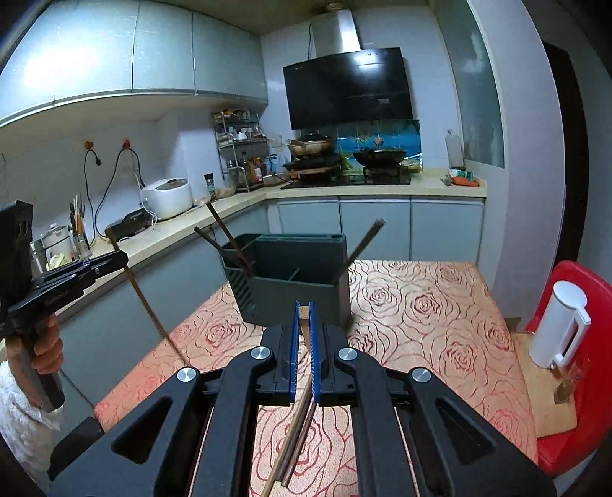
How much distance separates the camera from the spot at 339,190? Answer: 1133 mm
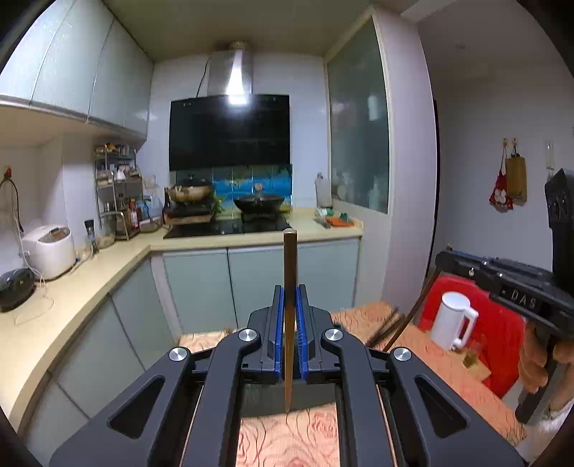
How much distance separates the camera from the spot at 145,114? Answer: 1202 mm
